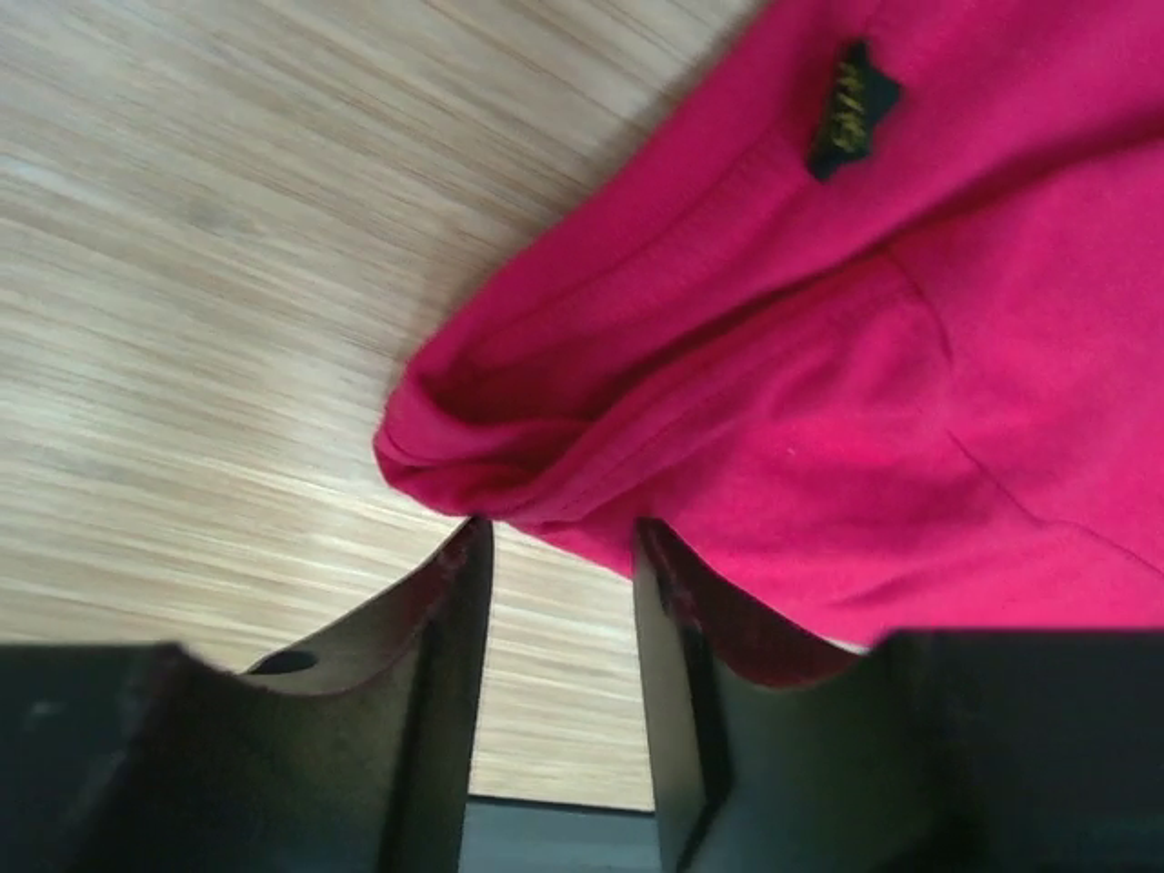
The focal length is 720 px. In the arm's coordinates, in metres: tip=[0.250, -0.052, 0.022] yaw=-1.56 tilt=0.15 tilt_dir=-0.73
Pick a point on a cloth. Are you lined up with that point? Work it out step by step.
Cloth: pixel (875, 381)
Where the gripper would land: (566, 515)
Gap right in the picture ≈ 0.061 m
Gap up in the picture ≈ 0.030 m
Picture right, in the arm's axes = (cos(yaw), sin(yaw)) = (cos(-1.56), sin(-1.56)) = (0.011, -1.000)
Picture up, in the arm's axes = (-sin(yaw), cos(yaw)) = (1.000, 0.011)
Move = gap right · picture right + gap up · picture up = 0.061 · (0.011, -1.000) + 0.030 · (1.000, 0.011) = (0.031, -0.061) m
Goal = tip + move = (0.250, -0.052) + (0.031, -0.061) = (0.281, -0.113) m
Length of the move = √(0.031² + (-0.061)²) = 0.068 m
Lined up (within 0.02 m)? 0.068 ≥ 0.02, so no
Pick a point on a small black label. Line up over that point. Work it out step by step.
Small black label: pixel (862, 95)
Where the gripper would land: (566, 515)
Gap right in the picture ≈ 0.042 m
Gap up in the picture ≈ 0.085 m
Picture right, in the arm's axes = (cos(yaw), sin(yaw)) = (cos(-1.56), sin(-1.56)) = (0.011, -1.000)
Picture up, in the arm's axes = (-sin(yaw), cos(yaw)) = (1.000, 0.011)
Move = gap right · picture right + gap up · picture up = 0.042 · (0.011, -1.000) + 0.085 · (1.000, 0.011) = (0.085, -0.041) m
Goal = tip + move = (0.250, -0.052) + (0.085, -0.041) = (0.335, -0.093) m
Length of the move = √(0.085² + (-0.041)²) = 0.094 m
Lined up to begin with (within 0.02 m)? 0.094 ≥ 0.02, so no
